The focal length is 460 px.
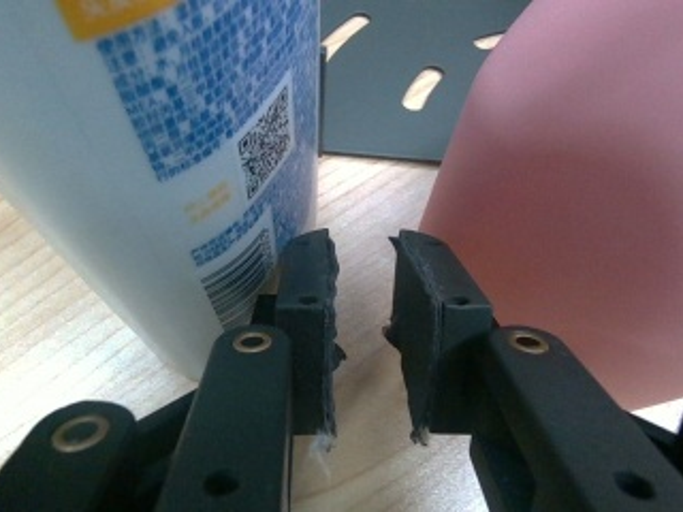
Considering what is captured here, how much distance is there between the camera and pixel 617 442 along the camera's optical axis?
2.14 inches

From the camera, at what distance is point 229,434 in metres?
0.054

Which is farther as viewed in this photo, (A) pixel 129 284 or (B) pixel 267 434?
(A) pixel 129 284

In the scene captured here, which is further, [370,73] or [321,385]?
[370,73]

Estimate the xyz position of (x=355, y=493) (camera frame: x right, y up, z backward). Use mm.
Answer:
(3, -54, -104)

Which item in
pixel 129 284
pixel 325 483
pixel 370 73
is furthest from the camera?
pixel 370 73

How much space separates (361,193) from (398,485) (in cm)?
8.2

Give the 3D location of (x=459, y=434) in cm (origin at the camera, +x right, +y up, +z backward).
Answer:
(2.1, -3.2, -8.3)

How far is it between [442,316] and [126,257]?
5.1 centimetres

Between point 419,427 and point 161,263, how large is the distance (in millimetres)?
53

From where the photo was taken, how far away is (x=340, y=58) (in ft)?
0.563

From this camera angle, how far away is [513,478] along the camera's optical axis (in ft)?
0.220

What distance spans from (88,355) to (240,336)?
0.222 feet

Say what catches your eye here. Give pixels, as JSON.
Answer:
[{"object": "white bottle", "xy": [133, 137]}]

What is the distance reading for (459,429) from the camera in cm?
8.3

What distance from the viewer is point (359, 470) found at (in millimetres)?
107

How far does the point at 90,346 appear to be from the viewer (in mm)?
116

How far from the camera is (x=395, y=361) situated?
119 millimetres
